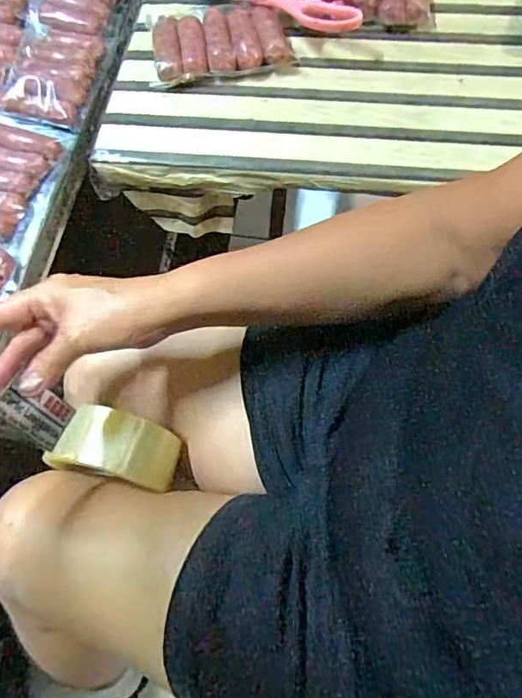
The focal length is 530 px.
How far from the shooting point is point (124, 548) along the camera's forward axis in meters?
0.441

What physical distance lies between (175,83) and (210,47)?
0.156ft

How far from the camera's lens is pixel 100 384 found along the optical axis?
1.655 feet

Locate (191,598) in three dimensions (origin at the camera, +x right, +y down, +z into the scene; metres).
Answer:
(-0.051, 0.177, 0.423)

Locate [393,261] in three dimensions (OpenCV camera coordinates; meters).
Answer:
(0.096, -0.067, 0.374)

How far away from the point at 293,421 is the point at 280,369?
4.5 centimetres

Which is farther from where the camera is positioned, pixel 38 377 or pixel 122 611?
pixel 122 611

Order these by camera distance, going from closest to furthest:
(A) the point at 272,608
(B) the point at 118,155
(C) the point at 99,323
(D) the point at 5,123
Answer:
(C) the point at 99,323 → (A) the point at 272,608 → (B) the point at 118,155 → (D) the point at 5,123

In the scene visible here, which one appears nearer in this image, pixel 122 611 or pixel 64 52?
pixel 122 611

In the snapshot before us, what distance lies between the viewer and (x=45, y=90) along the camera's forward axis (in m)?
0.538

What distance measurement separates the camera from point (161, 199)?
518mm

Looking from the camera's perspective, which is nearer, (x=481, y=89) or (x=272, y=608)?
(x=272, y=608)

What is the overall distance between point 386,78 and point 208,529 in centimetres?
44.5

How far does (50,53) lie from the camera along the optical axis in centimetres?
56.3

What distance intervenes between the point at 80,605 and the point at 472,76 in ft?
1.925

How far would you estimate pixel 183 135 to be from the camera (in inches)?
18.65

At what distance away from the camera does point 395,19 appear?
1.623ft

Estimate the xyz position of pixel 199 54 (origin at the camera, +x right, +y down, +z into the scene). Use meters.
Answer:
(-0.059, -0.288, 0.471)

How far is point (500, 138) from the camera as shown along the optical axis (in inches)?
18.15

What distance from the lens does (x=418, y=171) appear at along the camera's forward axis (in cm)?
45.7

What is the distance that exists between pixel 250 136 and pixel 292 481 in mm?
307

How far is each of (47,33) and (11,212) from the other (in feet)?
0.810

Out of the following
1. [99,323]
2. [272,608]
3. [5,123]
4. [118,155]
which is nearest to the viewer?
[99,323]
